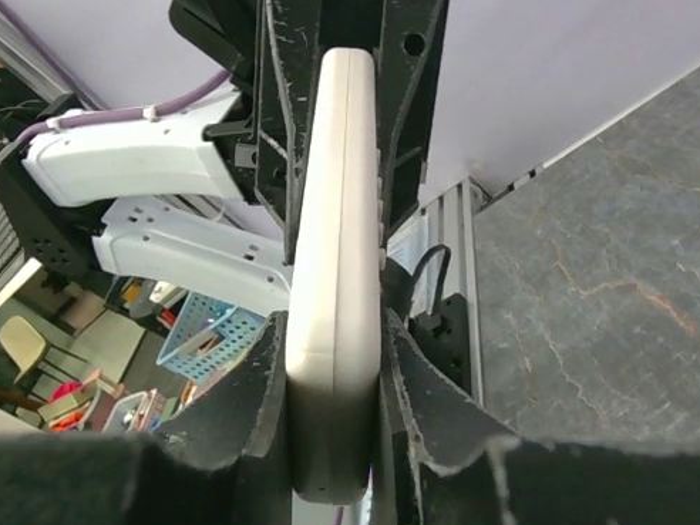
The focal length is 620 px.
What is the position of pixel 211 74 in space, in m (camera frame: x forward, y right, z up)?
(0.727, -0.166, 0.224)

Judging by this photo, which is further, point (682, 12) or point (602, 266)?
point (682, 12)

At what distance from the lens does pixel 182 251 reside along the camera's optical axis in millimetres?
476

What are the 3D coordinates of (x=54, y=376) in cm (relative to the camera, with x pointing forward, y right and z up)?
(409.8, -198.3, -76.3)

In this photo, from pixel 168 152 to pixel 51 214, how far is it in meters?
0.140

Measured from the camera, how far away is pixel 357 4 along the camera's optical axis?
8.62 inches

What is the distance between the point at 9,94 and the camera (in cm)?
69.7

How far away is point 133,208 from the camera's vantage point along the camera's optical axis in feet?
1.616

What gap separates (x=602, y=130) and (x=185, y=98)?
0.486m

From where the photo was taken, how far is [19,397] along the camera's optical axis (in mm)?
4075

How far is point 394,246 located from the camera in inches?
31.39

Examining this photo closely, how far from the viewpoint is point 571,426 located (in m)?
0.429

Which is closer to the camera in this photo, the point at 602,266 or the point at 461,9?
the point at 602,266

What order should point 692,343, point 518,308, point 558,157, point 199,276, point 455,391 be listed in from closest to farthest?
point 455,391
point 692,343
point 199,276
point 518,308
point 558,157

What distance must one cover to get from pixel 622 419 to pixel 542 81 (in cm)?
41.8

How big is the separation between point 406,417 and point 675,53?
0.701 metres

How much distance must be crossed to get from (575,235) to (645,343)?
0.499 feet

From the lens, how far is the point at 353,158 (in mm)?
142

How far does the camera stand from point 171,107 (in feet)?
1.315

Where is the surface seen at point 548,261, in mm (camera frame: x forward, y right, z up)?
(560, 180, 1)

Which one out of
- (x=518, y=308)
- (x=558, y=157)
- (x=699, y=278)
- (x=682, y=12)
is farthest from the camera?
(x=558, y=157)

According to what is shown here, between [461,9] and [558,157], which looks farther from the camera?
[558,157]

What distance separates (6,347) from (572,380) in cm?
431.7
